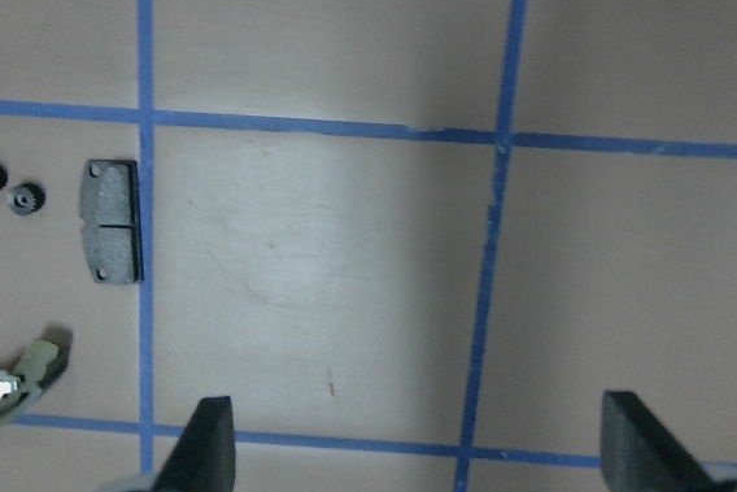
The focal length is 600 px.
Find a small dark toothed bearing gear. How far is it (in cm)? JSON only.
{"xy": [27, 197], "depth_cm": 40.9}
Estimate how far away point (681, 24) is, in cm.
38.1
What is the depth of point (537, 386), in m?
0.44
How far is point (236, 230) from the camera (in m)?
0.42
